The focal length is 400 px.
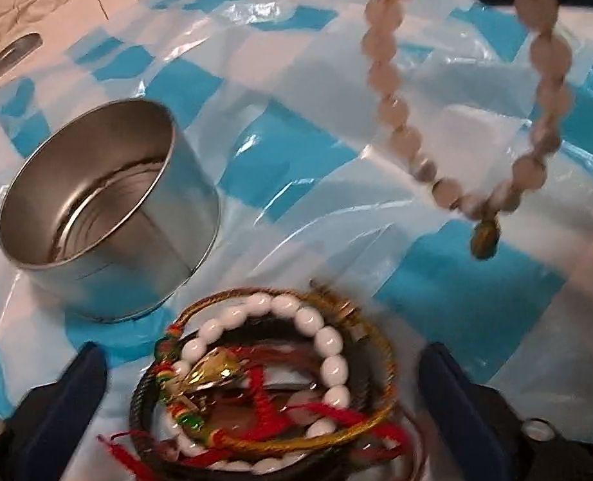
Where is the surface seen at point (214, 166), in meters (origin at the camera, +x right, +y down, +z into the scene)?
(-0.042, -0.038, 0.200)

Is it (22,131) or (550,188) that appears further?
(22,131)

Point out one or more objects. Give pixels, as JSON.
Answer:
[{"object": "tin", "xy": [109, 218]}, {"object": "pink bracelet", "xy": [476, 96]}]

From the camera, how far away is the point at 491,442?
0.224 ft

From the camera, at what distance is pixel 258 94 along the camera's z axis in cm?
19.6

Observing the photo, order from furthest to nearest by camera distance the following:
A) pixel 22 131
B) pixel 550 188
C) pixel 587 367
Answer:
pixel 22 131
pixel 550 188
pixel 587 367

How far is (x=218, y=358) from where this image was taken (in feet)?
0.416

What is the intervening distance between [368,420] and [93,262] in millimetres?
105

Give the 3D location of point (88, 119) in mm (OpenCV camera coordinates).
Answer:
(-108, -64, 180)

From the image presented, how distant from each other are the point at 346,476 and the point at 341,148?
0.140m

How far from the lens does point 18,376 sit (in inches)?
6.01

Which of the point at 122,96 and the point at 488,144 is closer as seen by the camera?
the point at 488,144

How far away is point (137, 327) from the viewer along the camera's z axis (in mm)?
158

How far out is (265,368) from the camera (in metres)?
0.135

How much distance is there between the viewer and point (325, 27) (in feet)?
0.788

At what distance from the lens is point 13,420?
0.065 m

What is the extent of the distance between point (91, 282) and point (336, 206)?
0.103 meters
